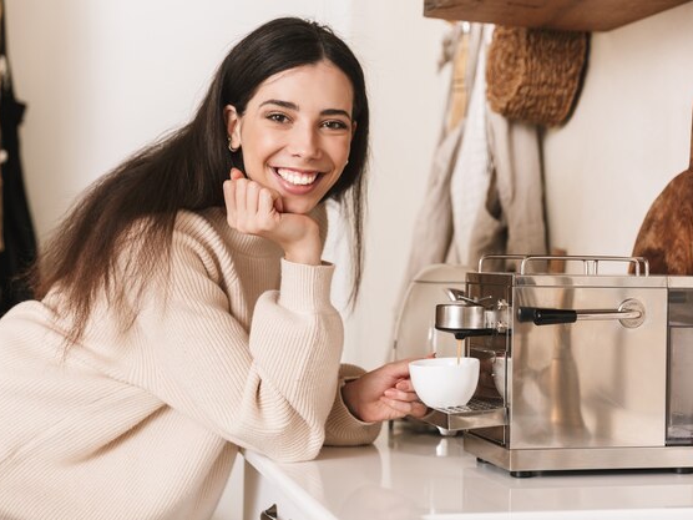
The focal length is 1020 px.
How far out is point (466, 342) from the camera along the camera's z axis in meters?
1.35

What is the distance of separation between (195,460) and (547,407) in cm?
46

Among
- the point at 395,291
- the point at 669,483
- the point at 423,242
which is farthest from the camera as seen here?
the point at 395,291

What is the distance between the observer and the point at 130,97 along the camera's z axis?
2.86 meters

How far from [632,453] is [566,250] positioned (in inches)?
28.3

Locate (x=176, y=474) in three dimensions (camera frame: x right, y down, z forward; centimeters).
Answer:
(-22, 28, 132)

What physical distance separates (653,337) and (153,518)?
2.23 ft

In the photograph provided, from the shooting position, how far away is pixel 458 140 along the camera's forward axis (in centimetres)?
211

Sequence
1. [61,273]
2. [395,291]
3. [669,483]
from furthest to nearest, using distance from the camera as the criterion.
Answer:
1. [395,291]
2. [61,273]
3. [669,483]

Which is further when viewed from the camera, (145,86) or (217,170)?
(145,86)

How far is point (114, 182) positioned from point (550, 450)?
71 centimetres

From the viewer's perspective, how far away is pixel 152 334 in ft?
4.28

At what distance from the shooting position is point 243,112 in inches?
55.8

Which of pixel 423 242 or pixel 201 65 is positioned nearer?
pixel 423 242

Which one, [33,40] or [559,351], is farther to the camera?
[33,40]

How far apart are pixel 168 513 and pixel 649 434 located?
62 cm

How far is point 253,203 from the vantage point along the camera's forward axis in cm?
129

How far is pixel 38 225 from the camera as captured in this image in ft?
9.25

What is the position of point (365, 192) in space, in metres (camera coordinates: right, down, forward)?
(0.03, -0.11, 1.67)

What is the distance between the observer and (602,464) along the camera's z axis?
1205mm

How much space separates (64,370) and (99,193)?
0.83 feet

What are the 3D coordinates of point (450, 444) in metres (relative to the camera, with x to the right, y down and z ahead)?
(0.15, 0.26, 1.45)

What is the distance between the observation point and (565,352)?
3.95 feet
